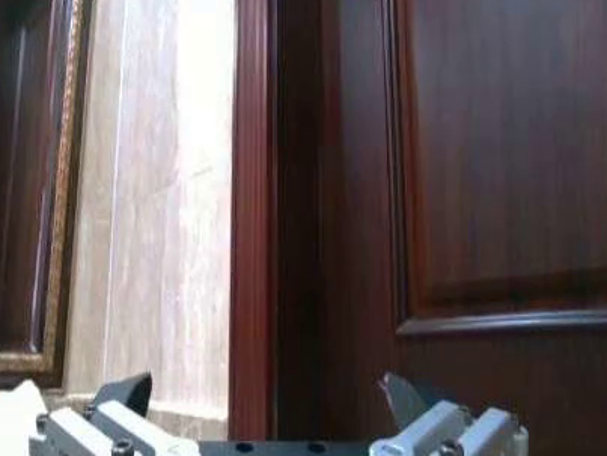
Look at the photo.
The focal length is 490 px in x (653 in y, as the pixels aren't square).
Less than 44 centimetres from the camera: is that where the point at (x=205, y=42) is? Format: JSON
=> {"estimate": false}
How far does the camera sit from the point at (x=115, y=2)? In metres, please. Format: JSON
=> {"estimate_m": 1.041}
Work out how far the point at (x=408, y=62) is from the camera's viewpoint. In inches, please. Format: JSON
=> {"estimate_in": 26.9}
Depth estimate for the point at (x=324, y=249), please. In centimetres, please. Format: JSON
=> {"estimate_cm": 73.5}
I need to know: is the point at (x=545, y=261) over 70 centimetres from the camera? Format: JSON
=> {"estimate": false}
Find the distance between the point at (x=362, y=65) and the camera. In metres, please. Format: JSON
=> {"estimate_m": 0.732}
